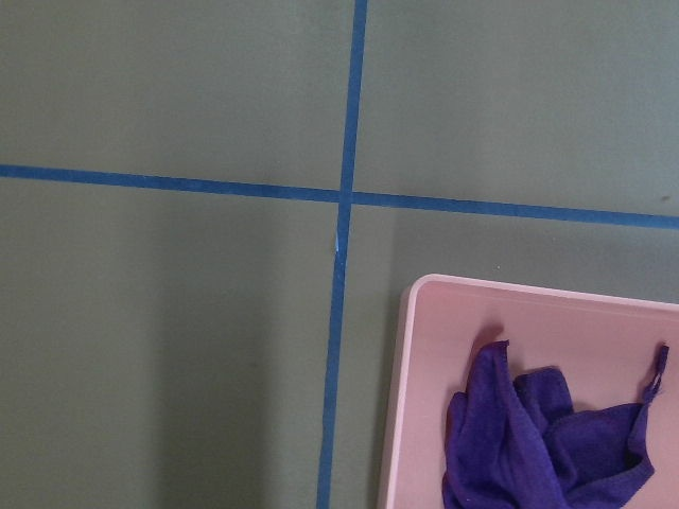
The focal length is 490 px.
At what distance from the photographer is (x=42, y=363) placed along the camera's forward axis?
39.2cm

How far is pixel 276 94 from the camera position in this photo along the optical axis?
39.9cm

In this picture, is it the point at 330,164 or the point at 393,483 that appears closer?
the point at 393,483

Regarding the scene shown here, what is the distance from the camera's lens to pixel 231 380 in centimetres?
39.3

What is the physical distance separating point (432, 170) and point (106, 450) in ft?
1.130

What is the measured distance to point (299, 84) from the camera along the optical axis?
0.399m

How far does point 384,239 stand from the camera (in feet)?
1.301

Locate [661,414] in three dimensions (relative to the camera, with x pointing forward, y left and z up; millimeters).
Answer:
(389, -255, -128)

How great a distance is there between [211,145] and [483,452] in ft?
1.038

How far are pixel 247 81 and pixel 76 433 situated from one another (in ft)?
1.032

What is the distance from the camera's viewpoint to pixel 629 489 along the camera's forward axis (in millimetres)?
340

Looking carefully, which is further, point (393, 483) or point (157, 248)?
point (157, 248)

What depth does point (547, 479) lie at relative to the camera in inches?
12.52

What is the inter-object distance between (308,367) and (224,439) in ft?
0.288

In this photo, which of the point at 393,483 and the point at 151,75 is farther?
the point at 151,75

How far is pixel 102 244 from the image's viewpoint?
0.395 metres

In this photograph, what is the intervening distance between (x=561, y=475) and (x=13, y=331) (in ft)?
1.415

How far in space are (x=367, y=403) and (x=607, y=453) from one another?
18.5cm

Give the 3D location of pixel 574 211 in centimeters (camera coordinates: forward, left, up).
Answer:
(39.8, -19.0, 3.4)

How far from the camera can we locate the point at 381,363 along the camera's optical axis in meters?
0.394

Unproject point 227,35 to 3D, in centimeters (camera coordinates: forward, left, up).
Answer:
(40.0, 9.2, 17.7)
